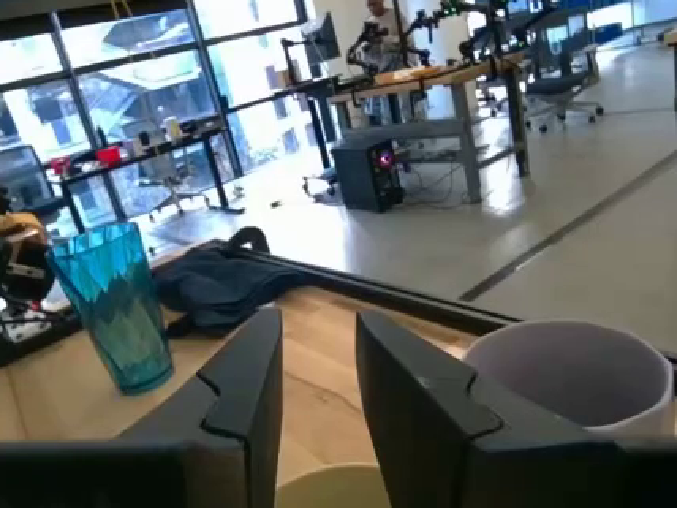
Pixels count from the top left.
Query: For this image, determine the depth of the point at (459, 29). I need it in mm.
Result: 4057
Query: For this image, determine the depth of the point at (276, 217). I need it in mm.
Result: 4565
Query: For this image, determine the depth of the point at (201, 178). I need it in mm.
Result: 5078
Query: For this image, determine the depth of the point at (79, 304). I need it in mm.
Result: 452
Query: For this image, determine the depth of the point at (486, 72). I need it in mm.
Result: 3515
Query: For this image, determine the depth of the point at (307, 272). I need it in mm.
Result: 658
